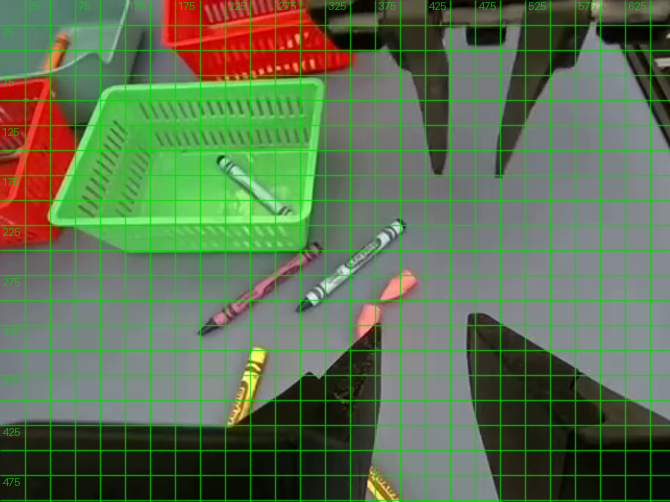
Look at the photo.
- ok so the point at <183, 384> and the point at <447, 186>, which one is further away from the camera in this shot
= point at <447, 186>
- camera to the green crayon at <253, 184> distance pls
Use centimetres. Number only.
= 32.4
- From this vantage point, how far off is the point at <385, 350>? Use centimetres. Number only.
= 26.3
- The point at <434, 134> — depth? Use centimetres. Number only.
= 22.9
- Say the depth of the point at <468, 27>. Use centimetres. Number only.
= 23.3
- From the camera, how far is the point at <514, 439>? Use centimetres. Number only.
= 7.3
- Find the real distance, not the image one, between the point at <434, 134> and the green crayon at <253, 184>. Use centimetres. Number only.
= 14.5
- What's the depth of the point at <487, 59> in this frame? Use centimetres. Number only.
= 37.1
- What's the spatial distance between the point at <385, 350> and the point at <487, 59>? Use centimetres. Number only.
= 26.4
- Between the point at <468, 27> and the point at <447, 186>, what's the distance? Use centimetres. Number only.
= 10.9
